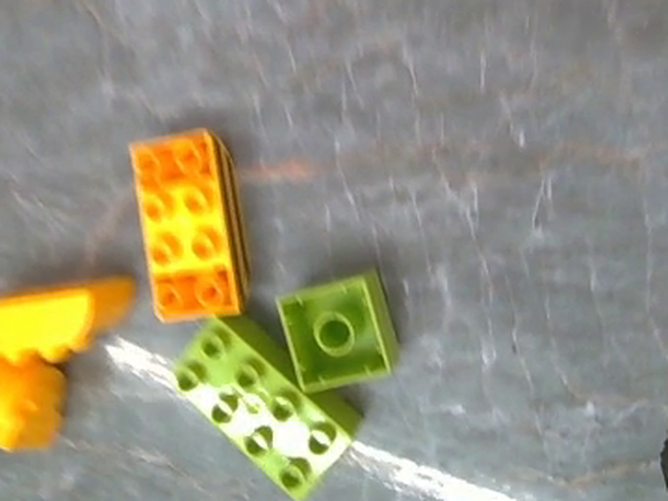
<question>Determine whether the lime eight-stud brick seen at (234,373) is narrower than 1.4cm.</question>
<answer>no</answer>
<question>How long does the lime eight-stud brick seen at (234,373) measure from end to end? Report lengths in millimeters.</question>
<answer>62mm or so.</answer>
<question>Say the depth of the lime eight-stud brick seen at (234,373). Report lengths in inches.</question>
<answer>Estimated at 9.8in.</answer>
